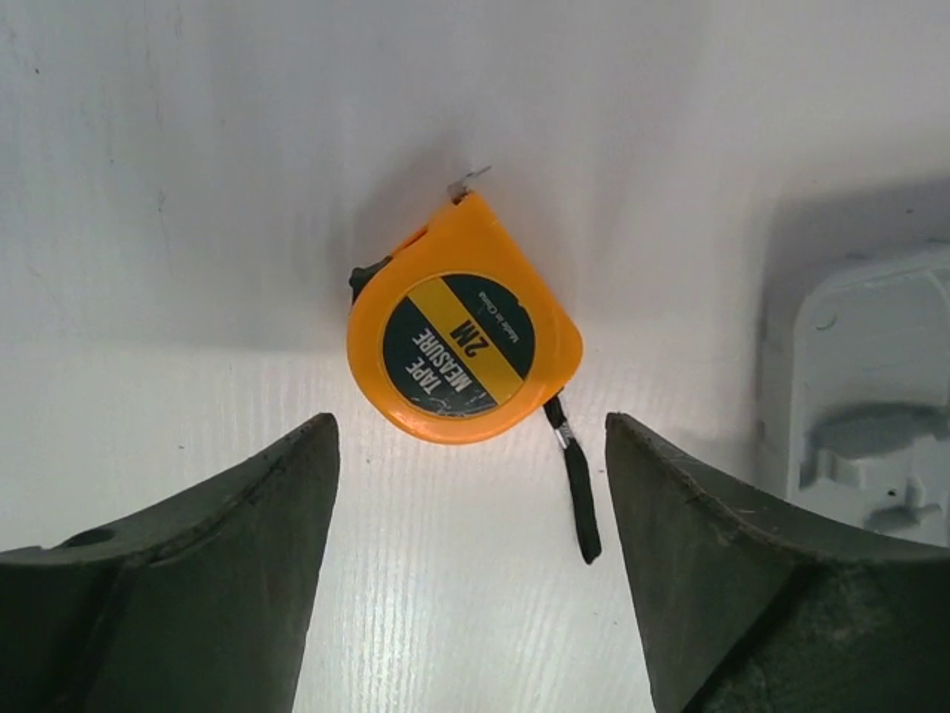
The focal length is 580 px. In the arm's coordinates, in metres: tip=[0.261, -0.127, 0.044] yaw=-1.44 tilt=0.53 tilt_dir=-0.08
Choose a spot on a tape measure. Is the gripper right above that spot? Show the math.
Tape measure: pixel (463, 342)
Where the gripper would land: (465, 408)
Offset right in the picture ≈ 0.000 m
Offset up in the picture ≈ 0.020 m
Picture right, in the arm's axes = (cos(yaw), sin(yaw)) = (cos(-1.44), sin(-1.44)) = (0.130, -0.991)
Picture up, in the arm's axes = (-sin(yaw), cos(yaw)) = (0.991, 0.130)
Move = offset right × picture right + offset up × picture up = 0.000 × (0.130, -0.991) + 0.020 × (0.991, 0.130) = (0.020, 0.003) m
New position = tip + move = (0.261, -0.127) + (0.020, 0.003) = (0.281, -0.124) m
Length of the move = √(0.020² + 0.003²) = 0.02022 m
Lined up (within 0.02 m)? 0.02022 ≥ 0.02, so no
